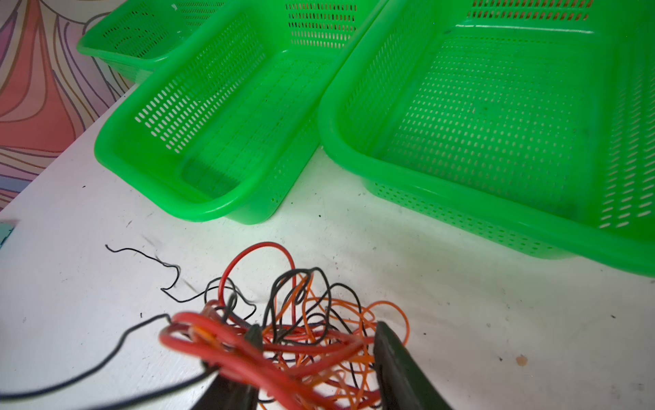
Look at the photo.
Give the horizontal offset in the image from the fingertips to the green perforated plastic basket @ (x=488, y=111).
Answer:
right 21.1cm
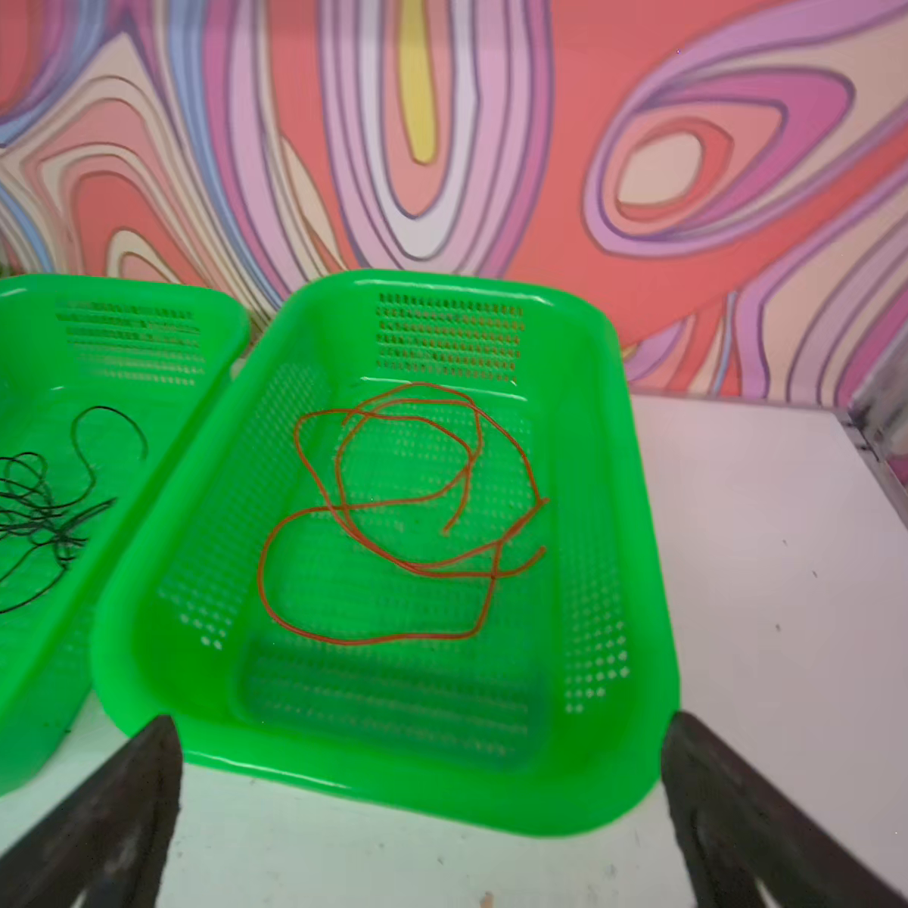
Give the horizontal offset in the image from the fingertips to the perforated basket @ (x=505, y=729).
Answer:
right 5.5cm
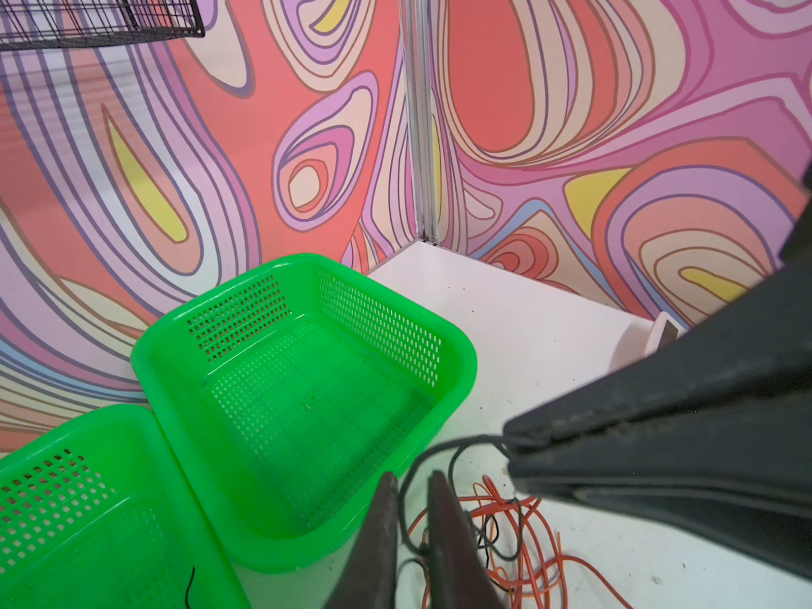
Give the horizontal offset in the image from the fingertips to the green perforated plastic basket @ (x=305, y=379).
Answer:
left 14.1cm
